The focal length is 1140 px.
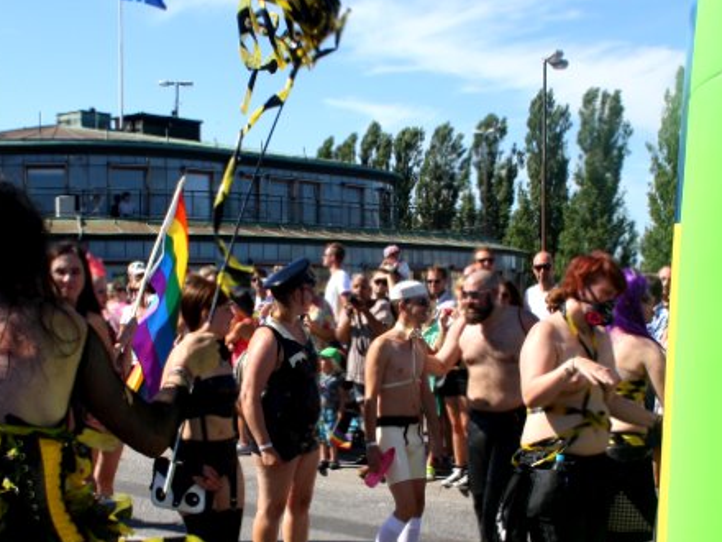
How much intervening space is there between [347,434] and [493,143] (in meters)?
45.1

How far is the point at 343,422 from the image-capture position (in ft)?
41.3

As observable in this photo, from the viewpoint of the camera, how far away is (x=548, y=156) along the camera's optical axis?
52493 millimetres

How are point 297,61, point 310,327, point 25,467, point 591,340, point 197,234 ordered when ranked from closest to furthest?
point 25,467 < point 297,61 < point 591,340 < point 310,327 < point 197,234

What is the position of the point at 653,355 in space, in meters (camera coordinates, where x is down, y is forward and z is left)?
(0.41, 5.51, -1.38)

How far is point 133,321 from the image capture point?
6401mm

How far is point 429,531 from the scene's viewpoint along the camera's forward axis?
8347 mm

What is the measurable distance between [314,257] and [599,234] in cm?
1168

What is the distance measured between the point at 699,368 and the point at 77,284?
13.3ft

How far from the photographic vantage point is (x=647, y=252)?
4289 centimetres

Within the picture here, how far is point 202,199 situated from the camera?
141 feet

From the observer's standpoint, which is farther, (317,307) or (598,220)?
(598,220)

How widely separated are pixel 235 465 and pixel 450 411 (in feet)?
18.2

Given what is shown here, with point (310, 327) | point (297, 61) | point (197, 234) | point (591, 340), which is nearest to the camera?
point (297, 61)

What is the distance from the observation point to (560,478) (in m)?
4.87

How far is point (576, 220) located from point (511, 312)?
133ft

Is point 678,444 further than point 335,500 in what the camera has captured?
No

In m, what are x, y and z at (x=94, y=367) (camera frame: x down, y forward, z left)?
(0.24, 2.76, 0.66)

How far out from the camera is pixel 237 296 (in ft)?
25.5

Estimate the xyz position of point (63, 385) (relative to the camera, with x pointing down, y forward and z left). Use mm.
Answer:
(270, 2652, 708)

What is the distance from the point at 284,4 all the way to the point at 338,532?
523 cm

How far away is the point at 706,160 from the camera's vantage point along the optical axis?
2540mm
